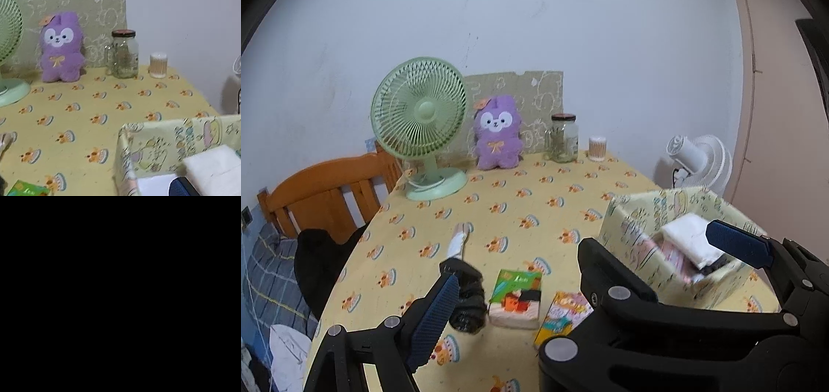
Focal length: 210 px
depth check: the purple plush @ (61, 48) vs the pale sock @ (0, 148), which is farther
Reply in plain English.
The purple plush is further away.

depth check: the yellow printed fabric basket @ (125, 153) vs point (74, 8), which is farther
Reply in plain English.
Point (74, 8) is further away.

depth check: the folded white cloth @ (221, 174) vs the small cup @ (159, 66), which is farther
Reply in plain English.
The small cup is further away.

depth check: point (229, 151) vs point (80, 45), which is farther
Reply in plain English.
Point (80, 45) is further away.

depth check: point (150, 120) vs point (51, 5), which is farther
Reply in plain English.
Point (51, 5) is further away.

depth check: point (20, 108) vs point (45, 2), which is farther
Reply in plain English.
Point (45, 2) is further away.

